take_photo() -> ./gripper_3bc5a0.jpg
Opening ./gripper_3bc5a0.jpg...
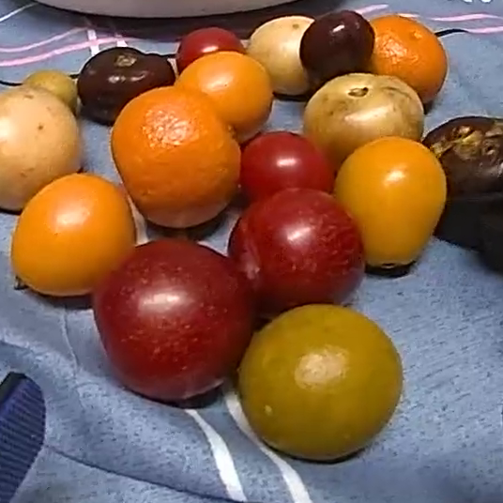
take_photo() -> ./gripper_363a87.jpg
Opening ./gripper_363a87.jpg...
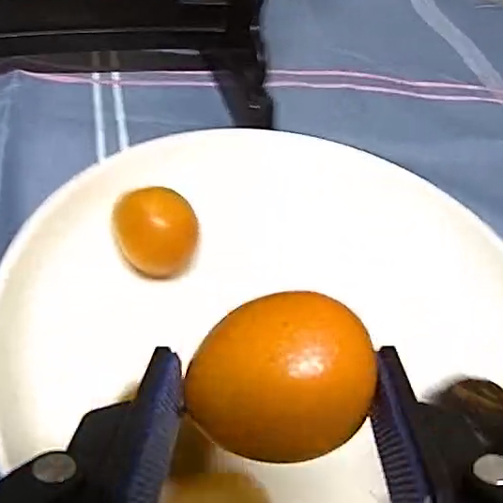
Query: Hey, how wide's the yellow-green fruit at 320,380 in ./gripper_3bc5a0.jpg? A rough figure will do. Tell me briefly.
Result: Probably around 4 cm.
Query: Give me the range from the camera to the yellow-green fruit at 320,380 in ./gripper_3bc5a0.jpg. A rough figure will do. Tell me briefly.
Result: The yellow-green fruit at 320,380 in ./gripper_3bc5a0.jpg sits about 12 cm away.
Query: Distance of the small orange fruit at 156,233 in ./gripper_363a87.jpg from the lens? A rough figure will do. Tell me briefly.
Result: 24 cm, roughly.
